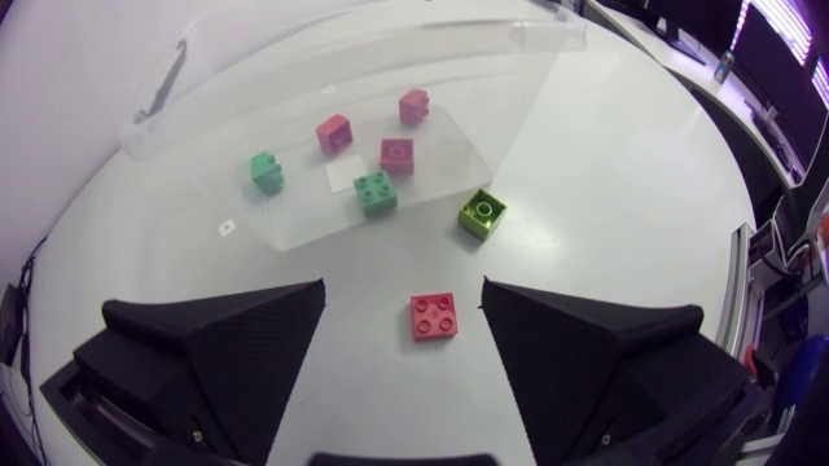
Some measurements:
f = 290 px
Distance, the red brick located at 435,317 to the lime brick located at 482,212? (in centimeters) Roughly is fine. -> 10
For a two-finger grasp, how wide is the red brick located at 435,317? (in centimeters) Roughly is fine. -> 3
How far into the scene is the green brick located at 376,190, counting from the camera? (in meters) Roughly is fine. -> 0.23
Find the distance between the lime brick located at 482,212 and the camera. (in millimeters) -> 255
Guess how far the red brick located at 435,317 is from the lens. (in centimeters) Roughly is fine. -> 20
